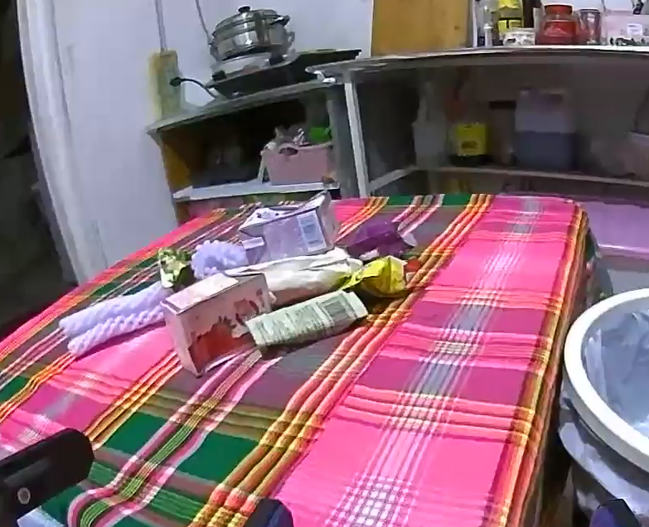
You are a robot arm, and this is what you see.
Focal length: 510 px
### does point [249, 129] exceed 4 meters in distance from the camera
No

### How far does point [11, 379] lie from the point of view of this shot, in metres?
It's about 0.43 meters away.

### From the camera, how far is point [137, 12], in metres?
About 1.47 meters.

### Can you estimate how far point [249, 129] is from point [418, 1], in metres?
My estimate is 0.64 meters.

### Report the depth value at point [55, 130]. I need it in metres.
Depth: 1.38 meters.

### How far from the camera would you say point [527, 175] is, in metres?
Maybe 1.32 meters.

